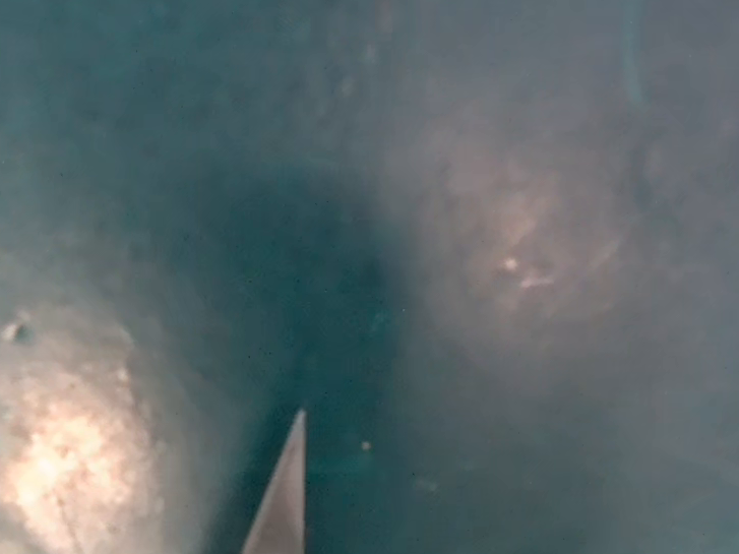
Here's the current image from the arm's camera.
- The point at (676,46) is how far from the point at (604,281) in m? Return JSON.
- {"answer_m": 0.022}
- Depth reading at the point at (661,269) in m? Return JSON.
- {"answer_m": 0.083}
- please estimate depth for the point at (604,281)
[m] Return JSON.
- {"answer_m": 0.083}
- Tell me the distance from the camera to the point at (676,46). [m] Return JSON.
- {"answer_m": 0.075}
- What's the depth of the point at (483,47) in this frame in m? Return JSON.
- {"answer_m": 0.072}
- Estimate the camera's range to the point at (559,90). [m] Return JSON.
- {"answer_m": 0.075}
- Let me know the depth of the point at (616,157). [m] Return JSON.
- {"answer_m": 0.078}
